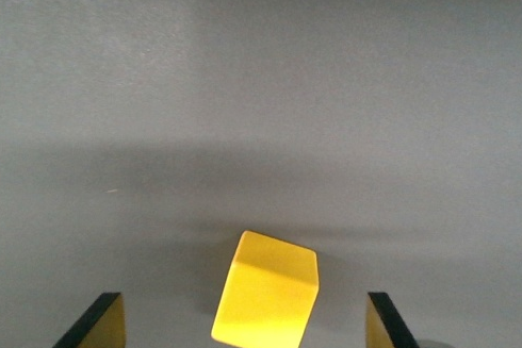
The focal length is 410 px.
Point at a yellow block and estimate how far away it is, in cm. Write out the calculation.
Pixel: (268, 295)
Opposite edges: (226, 283), (312, 309)
Span in pixels = sqrt((312 - 226)^2 + (309 - 283)^2) = 90 px
True span: about 4.9 cm
Depth = focal length * true span / span in pixels = 410 * 4.9 / 90 = 22.3 cm
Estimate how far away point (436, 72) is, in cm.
24.5
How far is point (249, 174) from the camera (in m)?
0.265
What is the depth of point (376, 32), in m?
0.244
